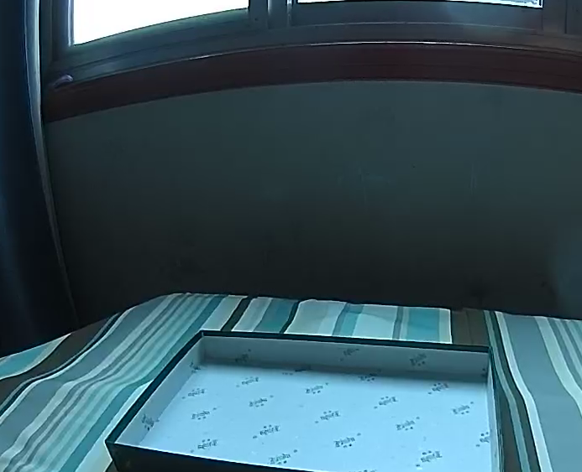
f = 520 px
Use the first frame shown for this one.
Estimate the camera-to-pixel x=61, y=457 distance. around 43.0 centimetres
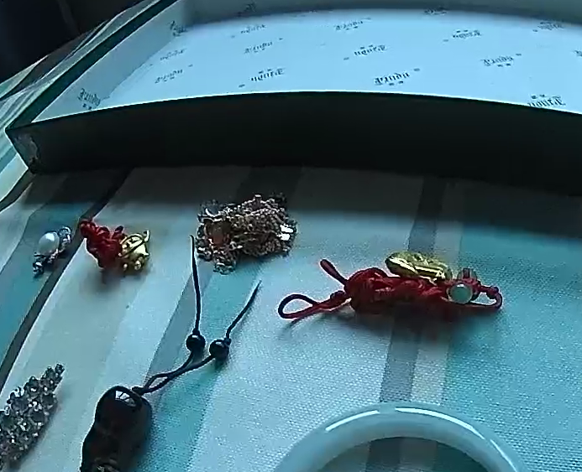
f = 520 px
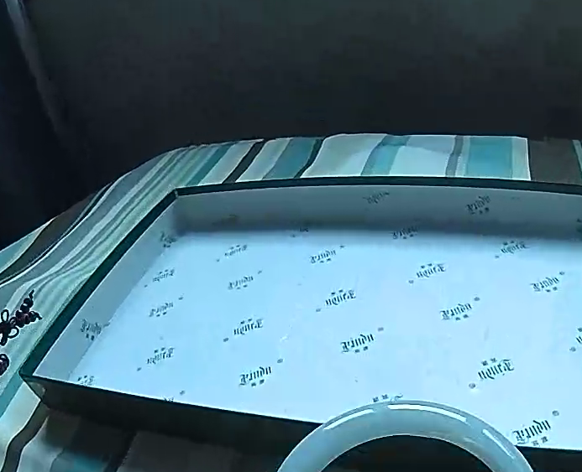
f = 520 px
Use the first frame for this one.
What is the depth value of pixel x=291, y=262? around 98.8 centimetres
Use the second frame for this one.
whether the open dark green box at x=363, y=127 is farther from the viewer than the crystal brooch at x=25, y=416 yes
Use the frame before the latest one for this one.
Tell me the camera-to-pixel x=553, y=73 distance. around 23.4 centimetres
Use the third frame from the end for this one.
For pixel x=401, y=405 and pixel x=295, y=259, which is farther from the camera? pixel x=295, y=259
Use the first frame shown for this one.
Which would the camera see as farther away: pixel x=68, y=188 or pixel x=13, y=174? pixel x=68, y=188
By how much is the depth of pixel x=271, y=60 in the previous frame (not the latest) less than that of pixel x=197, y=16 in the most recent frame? 48.3 centimetres
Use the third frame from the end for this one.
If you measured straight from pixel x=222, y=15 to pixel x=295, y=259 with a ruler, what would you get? around 52.3 centimetres
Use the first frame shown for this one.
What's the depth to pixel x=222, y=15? around 97.8 centimetres
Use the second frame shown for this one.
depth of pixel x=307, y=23 around 33.6 centimetres
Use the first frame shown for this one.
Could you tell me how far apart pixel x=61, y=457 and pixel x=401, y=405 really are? around 34.0 centimetres
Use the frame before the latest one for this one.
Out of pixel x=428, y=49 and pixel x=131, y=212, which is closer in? pixel x=131, y=212
